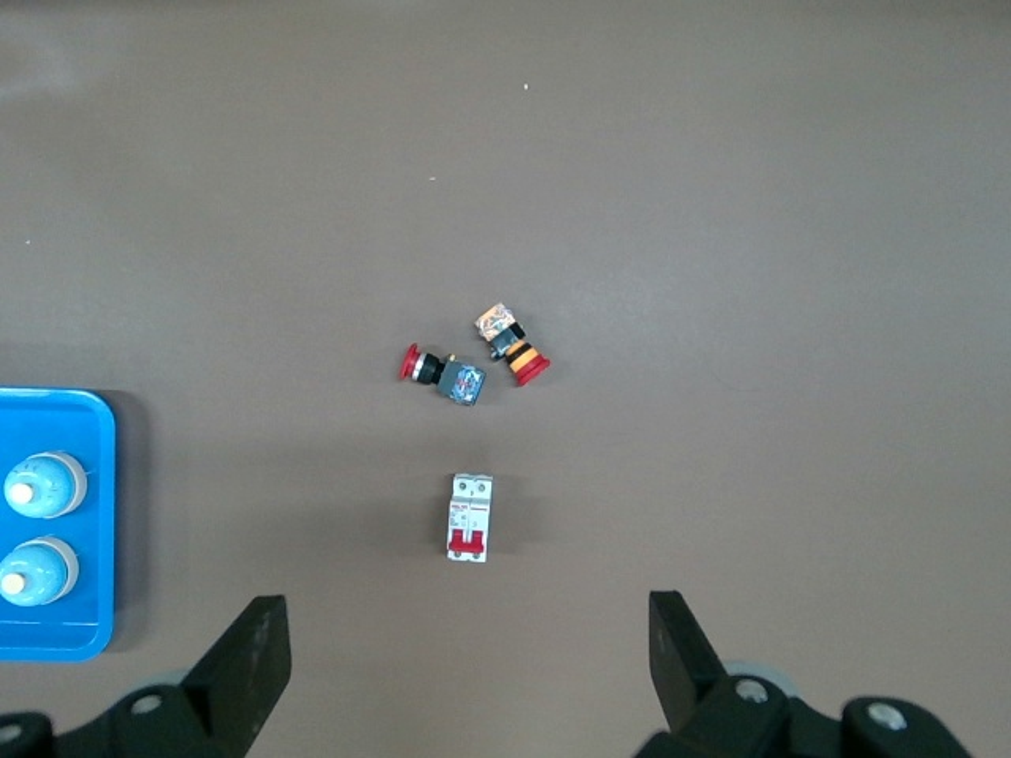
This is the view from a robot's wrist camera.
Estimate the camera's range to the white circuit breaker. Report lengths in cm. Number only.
54.3
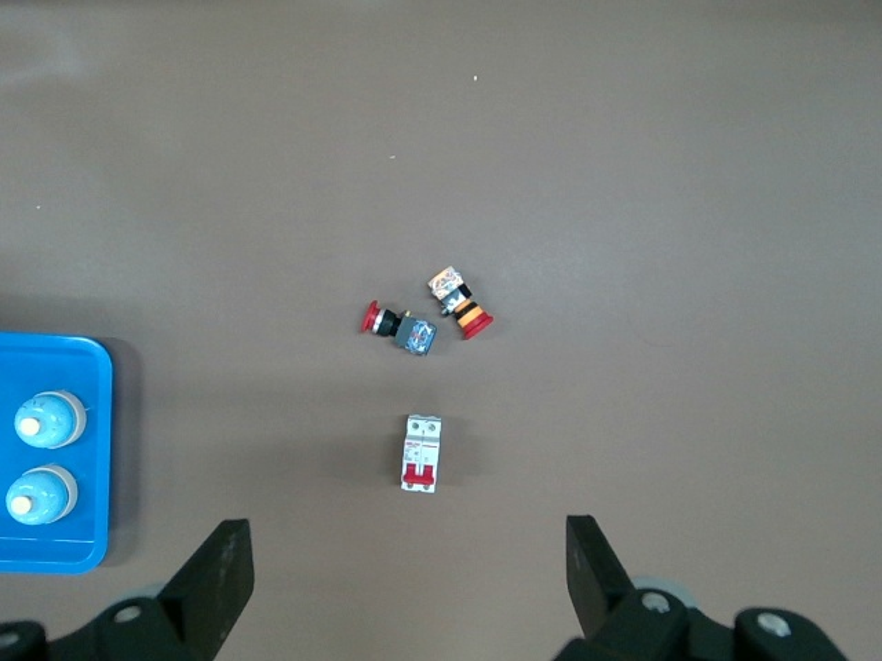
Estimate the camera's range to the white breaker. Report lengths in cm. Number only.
54.2
